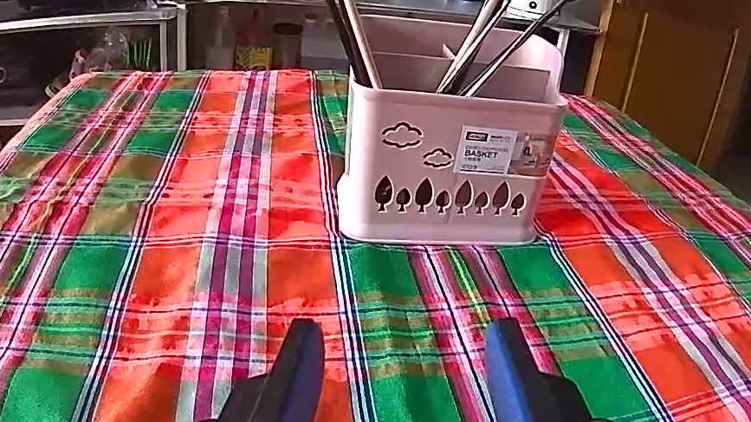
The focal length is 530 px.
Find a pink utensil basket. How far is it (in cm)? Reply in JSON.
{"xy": [437, 169], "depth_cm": 35.7}
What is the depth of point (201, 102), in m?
0.559
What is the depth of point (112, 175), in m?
0.391
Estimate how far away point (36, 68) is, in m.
1.181
